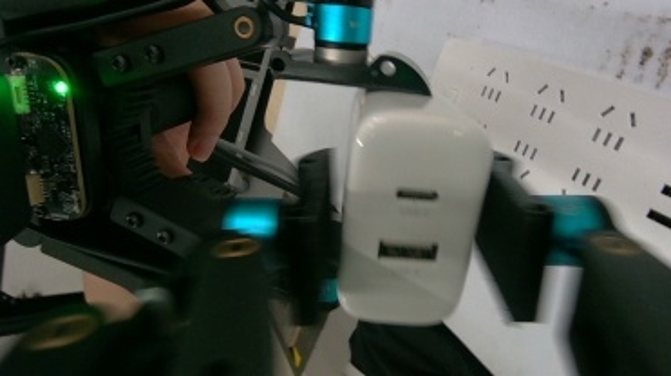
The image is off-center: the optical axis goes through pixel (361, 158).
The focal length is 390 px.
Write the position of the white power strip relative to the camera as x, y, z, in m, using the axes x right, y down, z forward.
(0.142, -0.007, 0.210)

